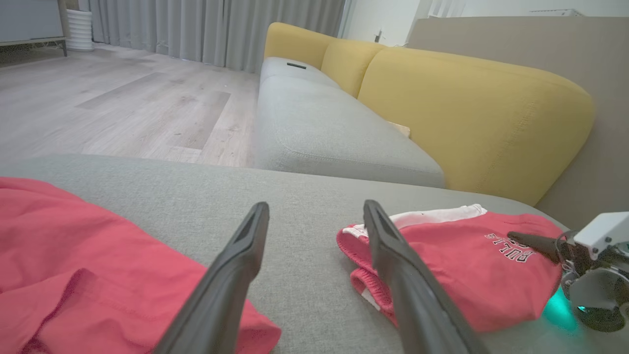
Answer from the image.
The depth of the spot at pixel column 132, row 41 minus the depth of the yellow sofa at pixel column 472, row 113 comes out to 2160 millimetres.
The camera depth at the spot at pixel column 374, row 65 is 1444 millimetres.
In the comparison between the spot at pixel column 79, row 94 and the spot at pixel column 251, row 331, the closer to the camera is the spot at pixel column 251, row 331.
As far as I can tell, the spot at pixel column 573, row 94 is 598 millimetres from the camera.
Along the camera's viewing axis, the spot at pixel column 350, row 310 is 210 millimetres out.
The estimated depth of the spot at pixel column 457, row 133 from the camera is 786 millimetres.
